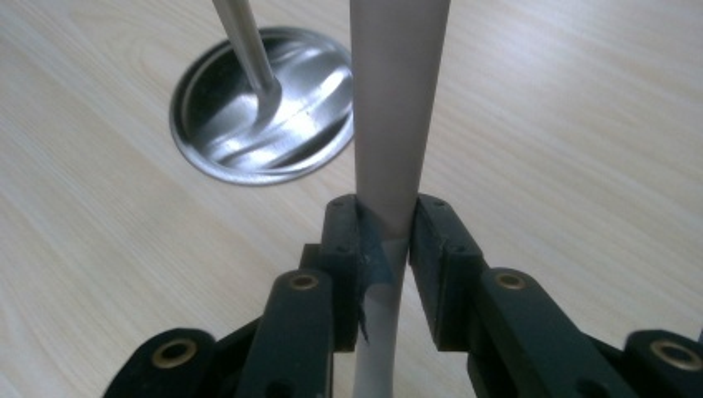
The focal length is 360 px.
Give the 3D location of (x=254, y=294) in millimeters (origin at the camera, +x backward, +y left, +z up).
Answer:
(-215, 57, -57)

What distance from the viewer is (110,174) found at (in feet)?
0.821

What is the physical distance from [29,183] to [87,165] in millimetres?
40

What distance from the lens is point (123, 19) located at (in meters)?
0.313

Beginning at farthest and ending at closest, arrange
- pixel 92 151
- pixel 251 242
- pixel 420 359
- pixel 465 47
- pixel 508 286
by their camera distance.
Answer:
pixel 465 47, pixel 92 151, pixel 251 242, pixel 420 359, pixel 508 286

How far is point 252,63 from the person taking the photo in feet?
0.774

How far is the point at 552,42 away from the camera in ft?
0.941

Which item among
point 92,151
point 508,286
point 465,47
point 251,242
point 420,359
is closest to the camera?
point 508,286

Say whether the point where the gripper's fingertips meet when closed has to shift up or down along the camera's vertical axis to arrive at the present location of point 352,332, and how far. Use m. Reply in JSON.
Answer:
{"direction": "down", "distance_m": 0.022}

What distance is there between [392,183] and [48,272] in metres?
0.248

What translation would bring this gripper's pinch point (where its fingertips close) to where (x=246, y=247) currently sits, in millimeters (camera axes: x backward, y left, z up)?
(-114, 75, -24)

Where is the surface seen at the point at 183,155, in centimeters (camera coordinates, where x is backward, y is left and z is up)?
(-25.3, 11.8, 3.1)

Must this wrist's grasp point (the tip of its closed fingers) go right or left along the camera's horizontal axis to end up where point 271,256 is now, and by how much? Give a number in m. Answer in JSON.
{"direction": "left", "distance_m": 0.058}

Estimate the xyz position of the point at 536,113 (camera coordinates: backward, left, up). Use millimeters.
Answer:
(-260, -134, 62)

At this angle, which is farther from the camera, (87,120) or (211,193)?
(87,120)

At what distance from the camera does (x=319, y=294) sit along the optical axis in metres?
0.066

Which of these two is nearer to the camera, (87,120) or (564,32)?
(87,120)

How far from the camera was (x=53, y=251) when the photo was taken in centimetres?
22.9

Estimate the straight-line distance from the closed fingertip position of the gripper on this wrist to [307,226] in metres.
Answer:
0.125

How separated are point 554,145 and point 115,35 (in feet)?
1.186

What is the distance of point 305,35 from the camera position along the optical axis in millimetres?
289

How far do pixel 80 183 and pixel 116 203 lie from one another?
34 mm

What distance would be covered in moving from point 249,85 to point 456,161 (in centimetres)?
15.9

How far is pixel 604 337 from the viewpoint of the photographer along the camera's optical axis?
0.649 ft

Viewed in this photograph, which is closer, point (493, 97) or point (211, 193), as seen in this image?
point (211, 193)

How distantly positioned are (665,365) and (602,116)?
0.847 ft

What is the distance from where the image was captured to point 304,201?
238mm
